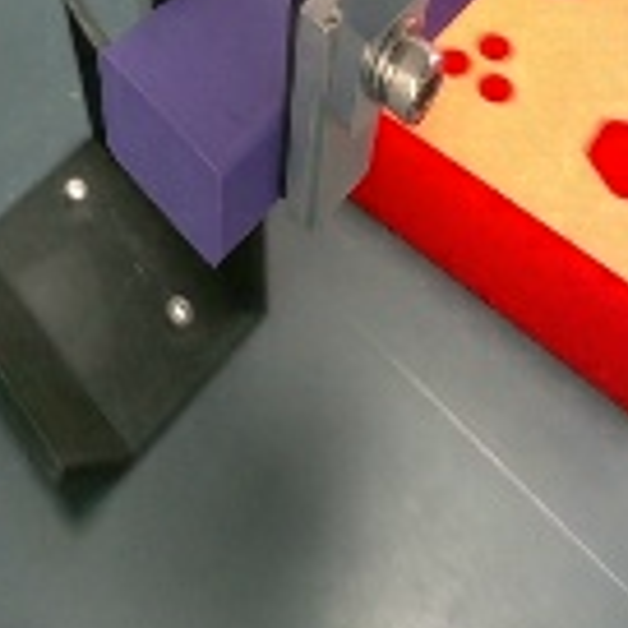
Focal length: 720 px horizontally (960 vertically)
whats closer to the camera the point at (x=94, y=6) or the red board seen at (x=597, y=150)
the red board seen at (x=597, y=150)
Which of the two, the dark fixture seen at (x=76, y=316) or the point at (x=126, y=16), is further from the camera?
the point at (x=126, y=16)
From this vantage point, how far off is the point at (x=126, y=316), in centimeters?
31 cm
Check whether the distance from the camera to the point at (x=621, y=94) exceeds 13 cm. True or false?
true
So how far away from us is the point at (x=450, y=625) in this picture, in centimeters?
27 cm
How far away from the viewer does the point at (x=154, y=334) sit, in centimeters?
30 cm
